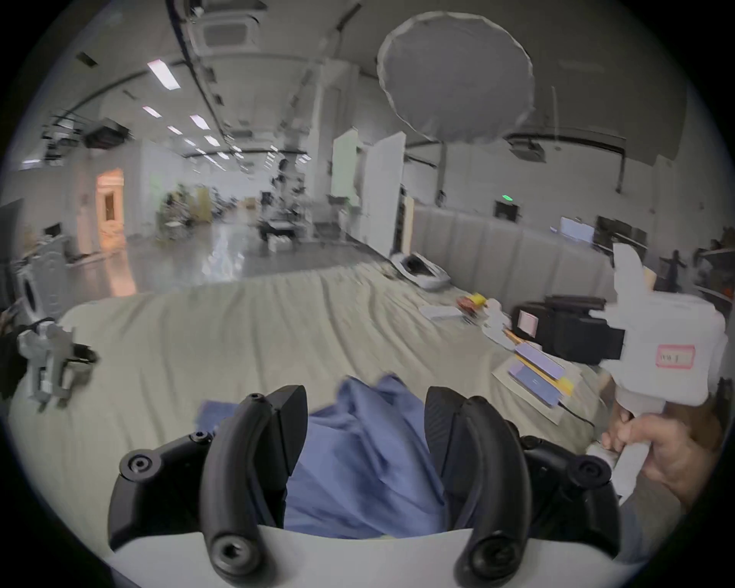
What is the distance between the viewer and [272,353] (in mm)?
461

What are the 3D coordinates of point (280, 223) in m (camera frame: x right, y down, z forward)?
(-1.602, -1.321, 3.687)

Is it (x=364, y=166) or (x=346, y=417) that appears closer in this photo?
(x=346, y=417)

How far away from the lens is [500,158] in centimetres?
466.0

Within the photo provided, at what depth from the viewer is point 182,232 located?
3895 mm

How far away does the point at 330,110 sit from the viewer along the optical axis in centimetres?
439.8

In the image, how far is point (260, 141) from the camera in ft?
16.738

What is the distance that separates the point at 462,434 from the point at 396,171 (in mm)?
2999

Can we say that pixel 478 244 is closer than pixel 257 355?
No

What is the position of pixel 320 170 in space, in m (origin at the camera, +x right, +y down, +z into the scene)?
(-1.222, -3.237, 4.959)

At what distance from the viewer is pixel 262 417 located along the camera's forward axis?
6.8cm

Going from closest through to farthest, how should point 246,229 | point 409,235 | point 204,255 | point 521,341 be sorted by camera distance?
point 521,341
point 409,235
point 204,255
point 246,229

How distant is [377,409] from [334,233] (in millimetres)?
4750

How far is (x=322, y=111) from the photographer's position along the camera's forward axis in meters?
4.334

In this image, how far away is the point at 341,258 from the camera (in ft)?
10.369

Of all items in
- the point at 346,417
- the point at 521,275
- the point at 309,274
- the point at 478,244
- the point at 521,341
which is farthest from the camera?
the point at 309,274

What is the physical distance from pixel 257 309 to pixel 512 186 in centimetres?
653.7

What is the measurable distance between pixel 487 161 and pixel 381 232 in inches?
191.87

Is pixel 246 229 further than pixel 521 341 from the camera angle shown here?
Yes

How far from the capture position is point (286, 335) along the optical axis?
0.529m

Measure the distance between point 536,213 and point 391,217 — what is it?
4.298m

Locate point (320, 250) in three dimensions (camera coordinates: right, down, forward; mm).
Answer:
(-785, -749, 3514)

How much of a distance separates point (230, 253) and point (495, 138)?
11.979 feet
